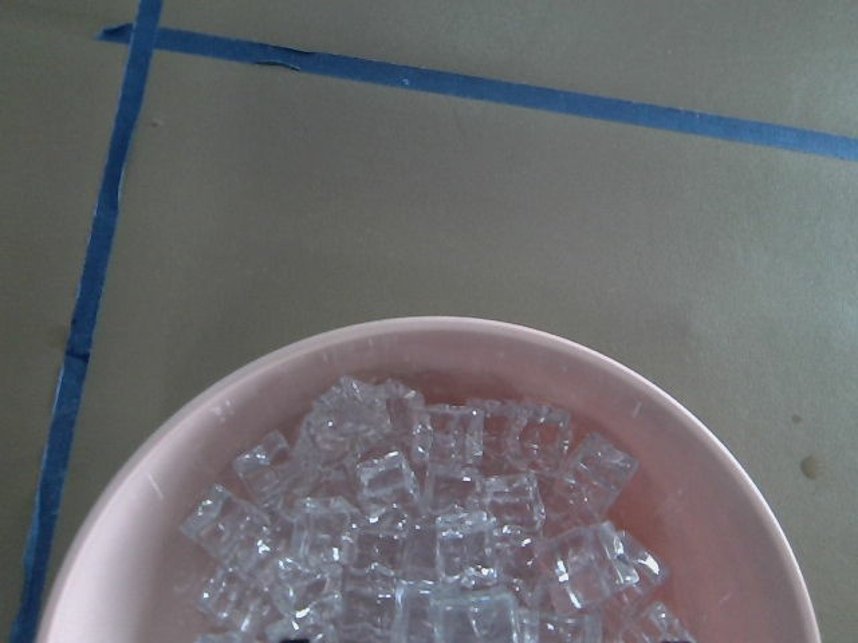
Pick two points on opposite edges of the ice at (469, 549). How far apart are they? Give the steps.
True size: about 1.9 cm
Edge pixels: (437, 549), (494, 549)
Size in pixels = 494 - 437 = 57 px
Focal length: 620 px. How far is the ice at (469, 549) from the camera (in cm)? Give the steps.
Depth = focal length * true size / size in pixels = 620 * 1.9 / 57 = 20.7 cm
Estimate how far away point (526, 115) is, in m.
0.272
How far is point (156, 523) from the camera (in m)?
0.187
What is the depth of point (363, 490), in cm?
21.4
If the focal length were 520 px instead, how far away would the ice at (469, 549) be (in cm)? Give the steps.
Depth = focal length * true size / size in pixels = 520 * 1.9 / 57 = 17.3 cm
